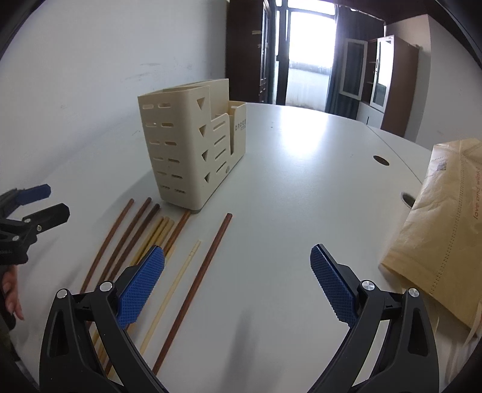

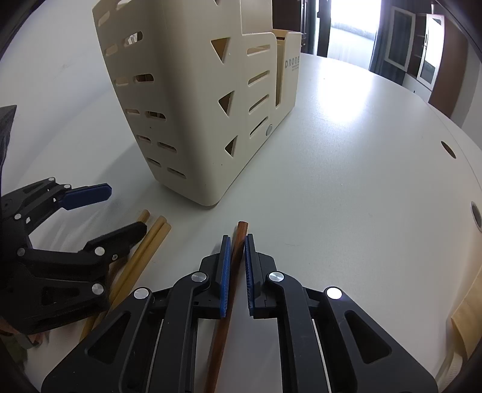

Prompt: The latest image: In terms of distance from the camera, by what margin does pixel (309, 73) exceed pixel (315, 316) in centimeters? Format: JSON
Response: {"answer_cm": 32}

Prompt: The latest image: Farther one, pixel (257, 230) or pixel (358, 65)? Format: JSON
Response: {"answer": "pixel (358, 65)"}

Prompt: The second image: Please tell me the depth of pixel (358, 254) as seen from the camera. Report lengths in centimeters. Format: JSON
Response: {"answer_cm": 13}

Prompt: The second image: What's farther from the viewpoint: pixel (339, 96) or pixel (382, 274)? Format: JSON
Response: {"answer": "pixel (339, 96)"}

